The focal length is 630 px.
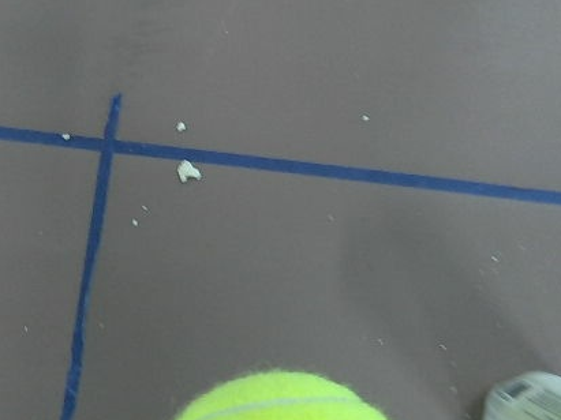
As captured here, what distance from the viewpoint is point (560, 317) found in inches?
18.54

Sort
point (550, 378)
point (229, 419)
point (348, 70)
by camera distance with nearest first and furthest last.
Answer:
point (229, 419) < point (550, 378) < point (348, 70)

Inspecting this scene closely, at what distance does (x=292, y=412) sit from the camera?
6.10 inches

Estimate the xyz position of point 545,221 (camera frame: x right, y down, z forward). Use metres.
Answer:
(0.191, 0.008, 0.473)

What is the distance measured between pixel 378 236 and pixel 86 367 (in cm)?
23.1

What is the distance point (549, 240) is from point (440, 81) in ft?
0.459

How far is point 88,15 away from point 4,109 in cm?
9.4

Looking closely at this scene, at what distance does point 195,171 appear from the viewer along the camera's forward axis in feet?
1.512

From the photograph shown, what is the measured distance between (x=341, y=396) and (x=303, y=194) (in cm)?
30.3

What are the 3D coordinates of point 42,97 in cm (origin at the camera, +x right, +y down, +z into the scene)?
(-17.6, -8.4, 45.8)

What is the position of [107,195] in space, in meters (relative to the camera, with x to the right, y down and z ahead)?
(-0.127, -0.010, 0.458)

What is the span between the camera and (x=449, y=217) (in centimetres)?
47.0

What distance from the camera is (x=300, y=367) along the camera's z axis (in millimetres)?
460

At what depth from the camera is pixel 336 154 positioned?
18.40 inches

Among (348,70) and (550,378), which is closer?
(550,378)

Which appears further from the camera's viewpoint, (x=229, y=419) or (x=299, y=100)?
(x=299, y=100)

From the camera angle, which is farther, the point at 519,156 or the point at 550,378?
the point at 519,156

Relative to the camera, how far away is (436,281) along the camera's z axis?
0.467 m

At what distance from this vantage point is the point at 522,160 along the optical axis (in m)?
0.474

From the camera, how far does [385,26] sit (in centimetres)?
47.2

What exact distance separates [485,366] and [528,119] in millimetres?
182

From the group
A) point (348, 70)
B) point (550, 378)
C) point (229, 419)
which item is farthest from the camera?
point (348, 70)

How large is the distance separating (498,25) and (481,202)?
133 mm
